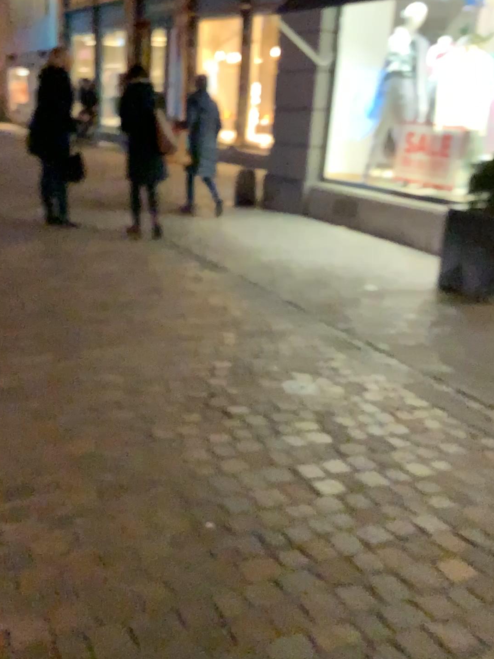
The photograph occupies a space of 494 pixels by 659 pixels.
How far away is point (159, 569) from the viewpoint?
6.69 feet

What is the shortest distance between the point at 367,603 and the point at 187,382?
5.37 feet

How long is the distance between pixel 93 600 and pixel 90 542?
27 cm

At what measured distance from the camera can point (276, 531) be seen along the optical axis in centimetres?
227

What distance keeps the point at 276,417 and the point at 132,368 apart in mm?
801

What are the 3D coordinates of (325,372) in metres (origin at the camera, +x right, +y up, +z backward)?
(0.40, -0.22, -3.76)

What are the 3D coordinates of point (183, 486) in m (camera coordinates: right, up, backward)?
(-0.21, -0.53, -2.49)

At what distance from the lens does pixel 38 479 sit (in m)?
2.47

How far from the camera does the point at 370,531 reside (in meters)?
2.33

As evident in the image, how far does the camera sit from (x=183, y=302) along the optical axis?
186 inches

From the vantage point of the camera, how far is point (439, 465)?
2849 mm

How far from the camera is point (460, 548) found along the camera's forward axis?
2279mm

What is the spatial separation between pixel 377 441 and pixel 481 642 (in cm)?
120

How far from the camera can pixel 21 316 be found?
4.18 meters

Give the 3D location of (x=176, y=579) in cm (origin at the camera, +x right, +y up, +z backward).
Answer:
(-19, -68, -200)

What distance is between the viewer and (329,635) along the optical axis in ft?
6.01

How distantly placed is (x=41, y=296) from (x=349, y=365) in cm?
197
